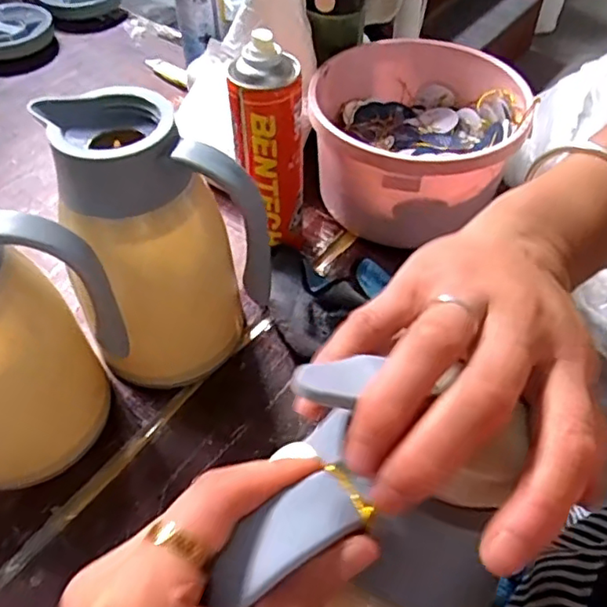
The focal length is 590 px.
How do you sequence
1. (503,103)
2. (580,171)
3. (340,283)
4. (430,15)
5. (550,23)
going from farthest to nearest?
(550,23) > (430,15) > (503,103) > (340,283) > (580,171)

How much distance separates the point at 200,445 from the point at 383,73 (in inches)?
18.62

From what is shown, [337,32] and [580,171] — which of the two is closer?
[580,171]

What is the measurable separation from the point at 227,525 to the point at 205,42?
0.78 m

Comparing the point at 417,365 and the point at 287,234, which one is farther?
the point at 287,234

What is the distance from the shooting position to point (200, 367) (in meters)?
0.55

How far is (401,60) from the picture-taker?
681 millimetres

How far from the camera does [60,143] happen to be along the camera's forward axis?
1.274 feet

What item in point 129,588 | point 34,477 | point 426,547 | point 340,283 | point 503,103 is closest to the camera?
point 129,588

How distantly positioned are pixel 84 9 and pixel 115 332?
796 millimetres

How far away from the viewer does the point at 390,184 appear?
55.3cm

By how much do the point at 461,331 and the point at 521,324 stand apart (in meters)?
0.03

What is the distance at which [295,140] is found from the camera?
1.766 feet

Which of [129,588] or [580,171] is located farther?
[580,171]

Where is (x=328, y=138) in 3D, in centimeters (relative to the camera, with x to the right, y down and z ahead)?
(2.5, -15.9, 57.1)

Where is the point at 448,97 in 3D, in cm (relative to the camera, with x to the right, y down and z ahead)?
(16.9, -24.0, 69.2)

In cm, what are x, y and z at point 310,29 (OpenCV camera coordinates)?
(0.7, -29.7, 64.1)

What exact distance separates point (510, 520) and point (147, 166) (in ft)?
1.01

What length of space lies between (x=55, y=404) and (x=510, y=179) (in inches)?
22.65

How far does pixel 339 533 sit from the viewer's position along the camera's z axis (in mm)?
200

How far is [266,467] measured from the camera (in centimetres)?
20.7

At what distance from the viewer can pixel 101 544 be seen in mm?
445

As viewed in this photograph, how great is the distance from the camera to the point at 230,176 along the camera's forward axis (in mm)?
398
